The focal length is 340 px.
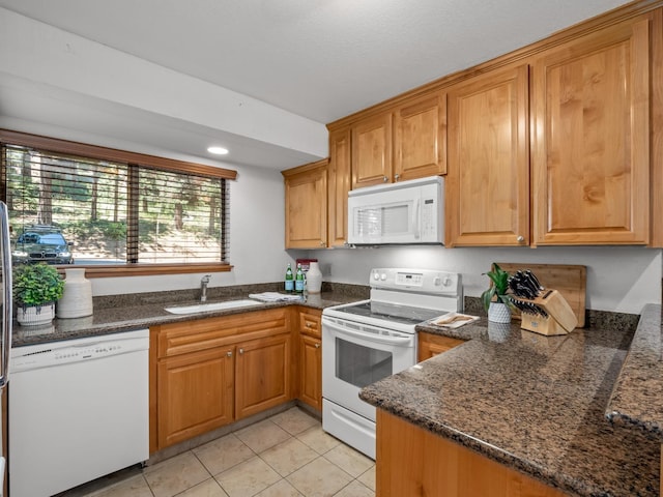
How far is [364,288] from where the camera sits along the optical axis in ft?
9.81

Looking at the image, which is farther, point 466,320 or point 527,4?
point 466,320

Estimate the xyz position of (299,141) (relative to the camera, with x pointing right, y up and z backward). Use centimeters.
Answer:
(-25, 84, -265)

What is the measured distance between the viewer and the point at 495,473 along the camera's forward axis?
30.2 inches

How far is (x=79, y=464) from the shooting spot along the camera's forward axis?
5.79 ft

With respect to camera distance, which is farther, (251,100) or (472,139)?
(251,100)

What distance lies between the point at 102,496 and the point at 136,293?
124 centimetres

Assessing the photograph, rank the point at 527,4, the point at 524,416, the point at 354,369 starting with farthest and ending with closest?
the point at 354,369, the point at 527,4, the point at 524,416

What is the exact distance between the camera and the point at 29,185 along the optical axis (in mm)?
2115

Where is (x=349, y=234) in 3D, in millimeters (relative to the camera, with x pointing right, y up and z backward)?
(139, 107, -2590)

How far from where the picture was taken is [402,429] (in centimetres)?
96

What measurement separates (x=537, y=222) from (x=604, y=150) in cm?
42

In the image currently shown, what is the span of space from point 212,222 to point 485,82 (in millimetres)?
2320

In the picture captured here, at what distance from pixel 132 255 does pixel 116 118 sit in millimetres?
992

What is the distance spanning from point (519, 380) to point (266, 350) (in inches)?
74.6

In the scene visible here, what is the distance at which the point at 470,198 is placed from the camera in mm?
1999

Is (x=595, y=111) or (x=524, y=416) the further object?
(x=595, y=111)

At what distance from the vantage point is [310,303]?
103 inches

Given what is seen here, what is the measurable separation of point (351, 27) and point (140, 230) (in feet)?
6.69

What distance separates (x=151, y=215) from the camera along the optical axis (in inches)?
104

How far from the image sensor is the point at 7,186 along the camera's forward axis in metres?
2.04

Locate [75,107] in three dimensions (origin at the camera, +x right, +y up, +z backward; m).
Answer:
(-1.41, 0.78, -1.85)

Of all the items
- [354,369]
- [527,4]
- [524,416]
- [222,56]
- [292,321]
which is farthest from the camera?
[292,321]
